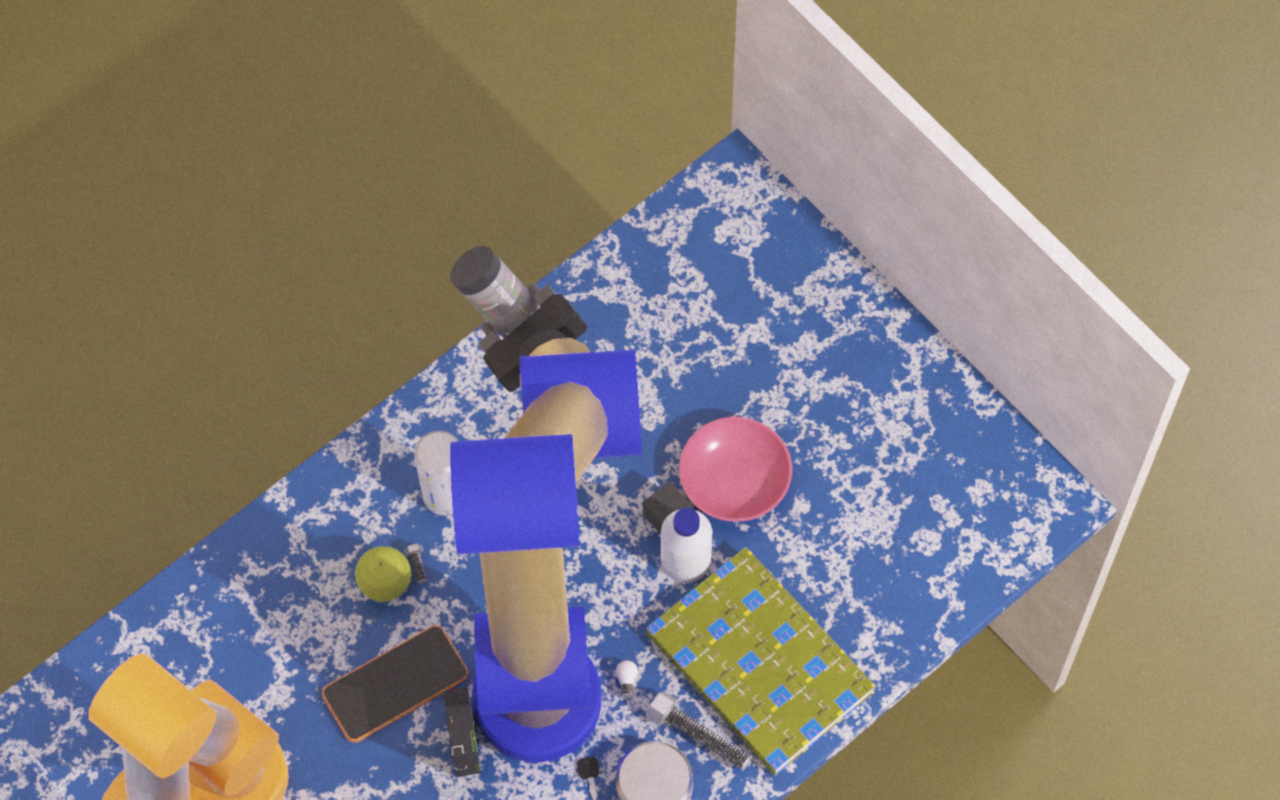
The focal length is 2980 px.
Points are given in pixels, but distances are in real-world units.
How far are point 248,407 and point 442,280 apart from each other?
0.335 m

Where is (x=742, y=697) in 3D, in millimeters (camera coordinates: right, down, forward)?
(114, 332, 3330)

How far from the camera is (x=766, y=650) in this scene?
335.1 cm

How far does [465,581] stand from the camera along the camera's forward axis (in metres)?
3.412

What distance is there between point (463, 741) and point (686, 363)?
21.81 inches

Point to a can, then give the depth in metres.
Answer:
(435, 471), 3.323 metres

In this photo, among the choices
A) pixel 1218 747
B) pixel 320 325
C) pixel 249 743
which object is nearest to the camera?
pixel 249 743

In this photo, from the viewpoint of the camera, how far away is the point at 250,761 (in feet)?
10.361

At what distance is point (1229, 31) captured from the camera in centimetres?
445.5

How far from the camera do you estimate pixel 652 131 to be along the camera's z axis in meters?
4.394

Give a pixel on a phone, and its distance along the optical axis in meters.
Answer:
[395,683], 3.355 meters

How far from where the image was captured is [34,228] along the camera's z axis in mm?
4337

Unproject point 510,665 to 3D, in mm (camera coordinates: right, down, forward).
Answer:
(-137, 280, 3148)

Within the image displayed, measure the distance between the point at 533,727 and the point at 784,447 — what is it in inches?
17.39

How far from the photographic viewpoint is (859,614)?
3393 mm

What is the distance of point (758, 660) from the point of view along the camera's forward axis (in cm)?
334.7

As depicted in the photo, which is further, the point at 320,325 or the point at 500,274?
the point at 320,325

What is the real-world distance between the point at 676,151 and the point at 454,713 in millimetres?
1351
